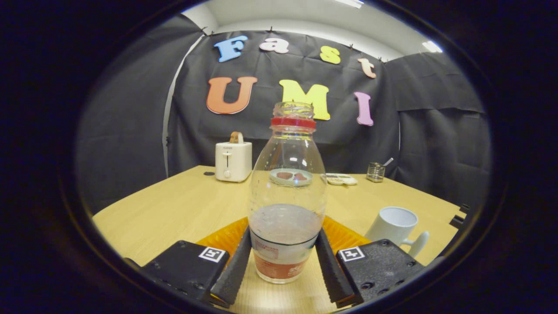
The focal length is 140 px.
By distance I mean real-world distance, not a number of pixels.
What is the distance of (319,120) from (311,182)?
85.8 centimetres

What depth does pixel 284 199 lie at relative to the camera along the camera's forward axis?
92mm

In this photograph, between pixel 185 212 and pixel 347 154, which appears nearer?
pixel 185 212

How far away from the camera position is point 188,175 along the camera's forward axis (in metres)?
0.513

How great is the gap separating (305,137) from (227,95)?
34.47 inches

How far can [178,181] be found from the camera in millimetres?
424

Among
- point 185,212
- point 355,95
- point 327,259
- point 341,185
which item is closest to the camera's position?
point 327,259

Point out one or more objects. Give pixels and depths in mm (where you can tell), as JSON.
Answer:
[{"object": "red-and-white label", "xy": [279, 261], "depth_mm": 97}, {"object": "white ceramic cup", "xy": [394, 224], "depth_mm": 137}, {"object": "clear plastic bottle", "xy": [287, 175]}, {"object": "orange coaster", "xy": [223, 238], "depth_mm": 94}, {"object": "white toaster", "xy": [233, 161], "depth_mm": 498}]

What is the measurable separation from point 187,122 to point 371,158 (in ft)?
4.339

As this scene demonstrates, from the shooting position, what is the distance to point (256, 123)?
79.5 centimetres

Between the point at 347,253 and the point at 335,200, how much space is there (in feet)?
1.199

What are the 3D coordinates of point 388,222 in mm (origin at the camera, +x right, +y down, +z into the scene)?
(152, 99, 146)

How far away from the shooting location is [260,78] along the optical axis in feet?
2.538

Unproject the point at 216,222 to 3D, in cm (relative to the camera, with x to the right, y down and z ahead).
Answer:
(-13.3, 13.8, 24.2)

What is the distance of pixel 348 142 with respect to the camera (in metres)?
0.900

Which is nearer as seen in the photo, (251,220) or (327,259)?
(327,259)

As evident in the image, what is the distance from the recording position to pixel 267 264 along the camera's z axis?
10.3 centimetres

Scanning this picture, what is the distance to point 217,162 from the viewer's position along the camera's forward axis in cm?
49.8
